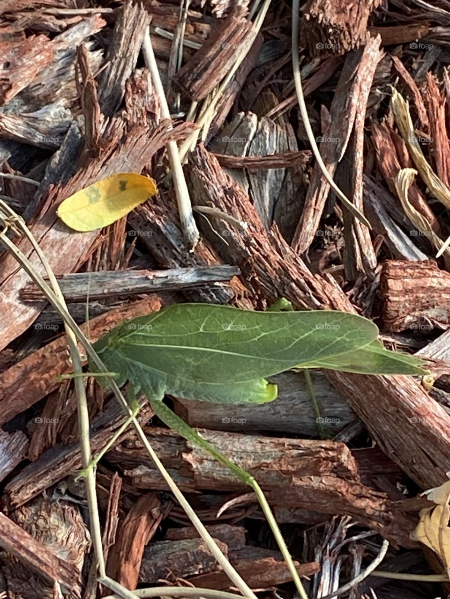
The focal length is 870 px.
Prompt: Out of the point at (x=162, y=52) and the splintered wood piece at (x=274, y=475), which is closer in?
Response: The splintered wood piece at (x=274, y=475) sits closer.

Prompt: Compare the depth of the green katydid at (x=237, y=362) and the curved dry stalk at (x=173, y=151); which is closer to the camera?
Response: It looks like the green katydid is nearer.

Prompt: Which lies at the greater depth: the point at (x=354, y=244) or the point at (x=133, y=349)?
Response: Farther: the point at (x=354, y=244)

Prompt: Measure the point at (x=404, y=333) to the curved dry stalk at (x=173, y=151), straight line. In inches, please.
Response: I'd say 2.3 inches.

